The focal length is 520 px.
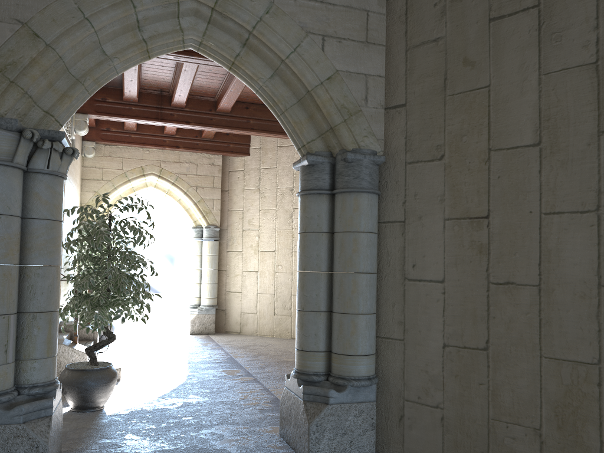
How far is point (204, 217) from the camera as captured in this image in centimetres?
848

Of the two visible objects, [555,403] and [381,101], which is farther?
[381,101]

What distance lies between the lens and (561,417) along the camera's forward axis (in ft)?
7.85

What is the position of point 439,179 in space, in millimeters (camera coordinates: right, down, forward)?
(757, -392, 2872)

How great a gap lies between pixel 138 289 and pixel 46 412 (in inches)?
60.0

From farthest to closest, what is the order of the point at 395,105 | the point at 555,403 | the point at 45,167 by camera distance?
the point at 395,105
the point at 45,167
the point at 555,403

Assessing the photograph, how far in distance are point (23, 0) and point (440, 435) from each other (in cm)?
302

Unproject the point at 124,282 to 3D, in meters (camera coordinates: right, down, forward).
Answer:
(-1.35, 0.24, 3.97)

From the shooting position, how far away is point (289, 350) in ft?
22.9

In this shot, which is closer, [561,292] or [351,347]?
[561,292]

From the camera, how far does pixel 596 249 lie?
7.63 ft

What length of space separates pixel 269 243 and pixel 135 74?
350cm

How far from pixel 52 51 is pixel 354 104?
1.58 metres

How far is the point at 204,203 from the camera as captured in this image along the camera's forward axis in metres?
8.50

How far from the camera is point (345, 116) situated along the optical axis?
2987mm

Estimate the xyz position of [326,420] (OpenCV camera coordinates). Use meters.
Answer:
(0.13, 0.93, 2.86)

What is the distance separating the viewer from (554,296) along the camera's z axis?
2438 mm

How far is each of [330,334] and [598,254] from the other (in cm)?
145

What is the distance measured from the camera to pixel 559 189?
2444 mm

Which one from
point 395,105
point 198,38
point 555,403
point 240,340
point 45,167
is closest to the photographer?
point 555,403

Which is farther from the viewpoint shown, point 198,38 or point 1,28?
point 198,38

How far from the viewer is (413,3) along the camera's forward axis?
3.04 metres

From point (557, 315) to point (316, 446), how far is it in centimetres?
141
